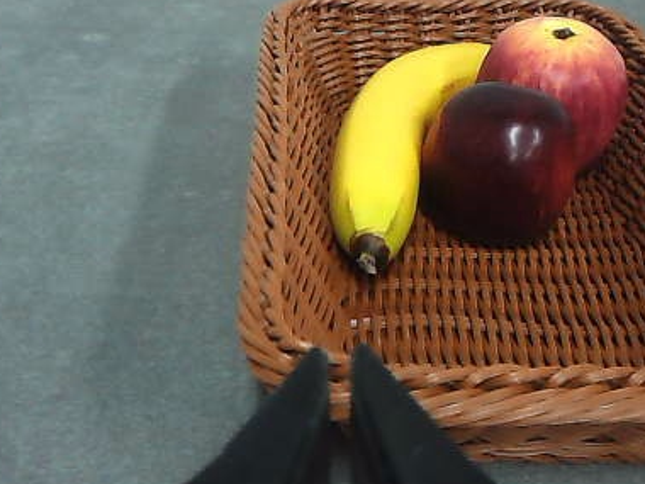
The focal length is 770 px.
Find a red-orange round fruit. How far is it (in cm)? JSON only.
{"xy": [562, 73], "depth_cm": 34.1}
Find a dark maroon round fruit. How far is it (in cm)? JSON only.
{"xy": [498, 162], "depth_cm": 30.9}
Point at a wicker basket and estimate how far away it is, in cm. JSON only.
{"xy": [530, 388], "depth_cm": 20.9}
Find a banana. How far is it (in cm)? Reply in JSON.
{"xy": [382, 151], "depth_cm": 32.2}
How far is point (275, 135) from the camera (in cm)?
30.3
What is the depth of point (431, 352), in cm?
28.4
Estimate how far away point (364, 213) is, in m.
0.293
